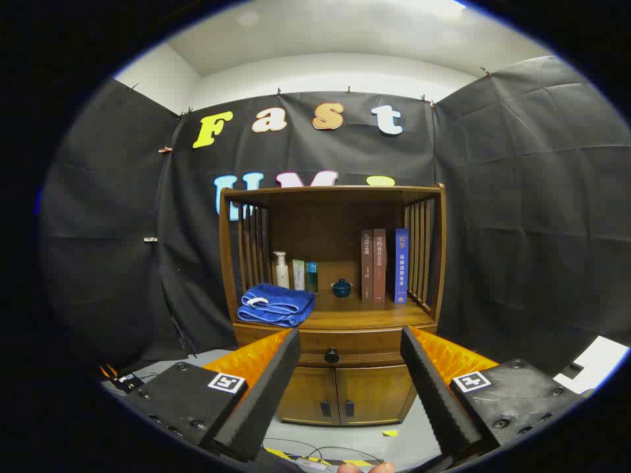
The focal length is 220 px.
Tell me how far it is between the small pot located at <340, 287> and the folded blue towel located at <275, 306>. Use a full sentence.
The straight-line distance between the small pot located at <340, 287> and the folded blue towel located at <275, 306> is 26.0 cm.

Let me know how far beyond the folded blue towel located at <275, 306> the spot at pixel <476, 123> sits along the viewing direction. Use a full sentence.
The difference in camera distance, the spot at pixel <476, 123> minus the folded blue towel located at <275, 306>, is 28.4 cm.

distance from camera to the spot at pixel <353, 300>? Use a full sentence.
Seen from the camera, the spot at pixel <353, 300> lies at a depth of 67.5 cm.

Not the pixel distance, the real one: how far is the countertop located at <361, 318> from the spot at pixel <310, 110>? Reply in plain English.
Straight-line distance, the countertop located at <361, 318> to the spot at pixel <310, 110>: 148.4 cm.

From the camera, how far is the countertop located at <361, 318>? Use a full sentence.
The estimated depth of the countertop located at <361, 318> from the camera is 52.3 cm.

